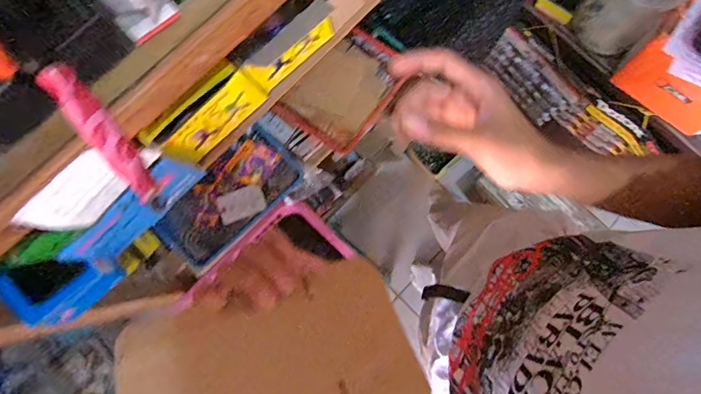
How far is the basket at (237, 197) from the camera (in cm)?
86.8
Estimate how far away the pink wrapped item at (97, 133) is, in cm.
32.5
